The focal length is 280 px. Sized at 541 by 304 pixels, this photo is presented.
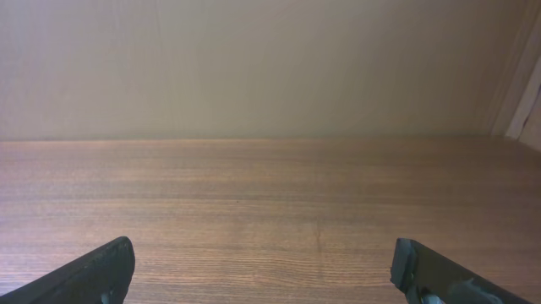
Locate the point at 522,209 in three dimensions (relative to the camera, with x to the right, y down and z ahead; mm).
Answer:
(367, 83, 391)

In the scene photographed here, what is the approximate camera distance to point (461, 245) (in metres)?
0.333

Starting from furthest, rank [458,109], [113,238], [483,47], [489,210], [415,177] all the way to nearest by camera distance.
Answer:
[458,109] → [483,47] → [415,177] → [489,210] → [113,238]

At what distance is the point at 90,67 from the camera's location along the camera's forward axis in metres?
0.581

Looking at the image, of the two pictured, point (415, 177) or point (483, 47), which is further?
point (483, 47)

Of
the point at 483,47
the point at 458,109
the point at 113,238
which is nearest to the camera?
the point at 113,238

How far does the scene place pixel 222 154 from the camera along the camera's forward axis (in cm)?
56.5

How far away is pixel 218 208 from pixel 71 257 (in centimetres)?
18.7

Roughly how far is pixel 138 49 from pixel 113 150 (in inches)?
8.70

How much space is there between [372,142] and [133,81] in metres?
0.541

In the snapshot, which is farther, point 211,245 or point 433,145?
point 433,145

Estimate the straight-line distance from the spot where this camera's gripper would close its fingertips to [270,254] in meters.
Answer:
0.247

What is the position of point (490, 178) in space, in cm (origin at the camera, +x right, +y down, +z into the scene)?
(38.3, 4.7, 46.5)

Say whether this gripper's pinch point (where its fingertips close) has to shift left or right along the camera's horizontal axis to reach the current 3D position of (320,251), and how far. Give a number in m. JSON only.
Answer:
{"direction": "right", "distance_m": 0.064}

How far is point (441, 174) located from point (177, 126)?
0.549 metres

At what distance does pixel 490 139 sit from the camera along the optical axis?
60.7 centimetres

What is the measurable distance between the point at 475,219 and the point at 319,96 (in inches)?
14.10

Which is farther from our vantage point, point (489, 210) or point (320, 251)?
point (489, 210)

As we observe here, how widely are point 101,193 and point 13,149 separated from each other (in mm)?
348

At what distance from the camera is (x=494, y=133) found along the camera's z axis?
0.631 m

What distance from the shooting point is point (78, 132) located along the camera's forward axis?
0.648 m

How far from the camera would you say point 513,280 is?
288 millimetres

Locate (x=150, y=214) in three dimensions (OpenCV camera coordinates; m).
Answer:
(-0.169, 0.092, 0.396)

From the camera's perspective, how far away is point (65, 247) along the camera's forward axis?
0.341 meters

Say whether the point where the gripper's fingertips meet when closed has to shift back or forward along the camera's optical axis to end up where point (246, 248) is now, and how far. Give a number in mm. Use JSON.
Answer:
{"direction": "forward", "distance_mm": 240}

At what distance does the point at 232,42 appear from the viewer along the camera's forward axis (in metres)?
0.558

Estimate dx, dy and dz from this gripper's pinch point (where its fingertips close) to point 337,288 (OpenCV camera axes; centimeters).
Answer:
(7.3, 10.8, 18.9)
